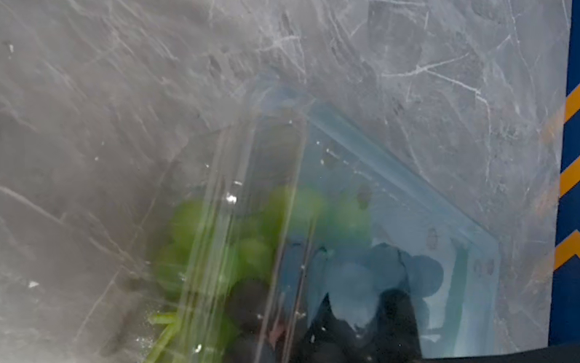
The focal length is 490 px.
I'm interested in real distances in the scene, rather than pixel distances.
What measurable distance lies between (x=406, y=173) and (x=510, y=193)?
19.2 cm

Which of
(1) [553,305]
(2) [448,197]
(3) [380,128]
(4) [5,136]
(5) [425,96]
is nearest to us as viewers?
(4) [5,136]

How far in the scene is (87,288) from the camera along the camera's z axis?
16.3cm

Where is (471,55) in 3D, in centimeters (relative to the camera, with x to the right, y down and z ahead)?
(12.8, -8.1, 39.4)

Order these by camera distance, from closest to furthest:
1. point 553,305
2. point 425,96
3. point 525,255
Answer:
point 425,96 → point 525,255 → point 553,305

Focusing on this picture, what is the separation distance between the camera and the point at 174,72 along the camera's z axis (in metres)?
0.20

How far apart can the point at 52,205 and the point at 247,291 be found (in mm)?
71

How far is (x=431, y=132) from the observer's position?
1.155 ft

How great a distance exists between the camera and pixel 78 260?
0.530 feet

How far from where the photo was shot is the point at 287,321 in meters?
0.17

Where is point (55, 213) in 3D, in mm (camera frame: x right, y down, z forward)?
(-79, 10, 157)

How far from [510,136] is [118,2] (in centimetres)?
36.9

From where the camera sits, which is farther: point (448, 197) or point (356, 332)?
point (448, 197)

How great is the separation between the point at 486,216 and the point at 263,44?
0.27 meters

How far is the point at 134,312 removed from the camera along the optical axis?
17.7 cm

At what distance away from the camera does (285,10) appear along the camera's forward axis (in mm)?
246

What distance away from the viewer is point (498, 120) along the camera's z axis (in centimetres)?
43.7

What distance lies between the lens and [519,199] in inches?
18.64

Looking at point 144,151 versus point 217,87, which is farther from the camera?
point 217,87

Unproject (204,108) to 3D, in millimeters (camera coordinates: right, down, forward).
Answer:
(-37, -27, 207)

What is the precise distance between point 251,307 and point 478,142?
11.68 inches

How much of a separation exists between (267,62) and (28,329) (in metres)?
0.15
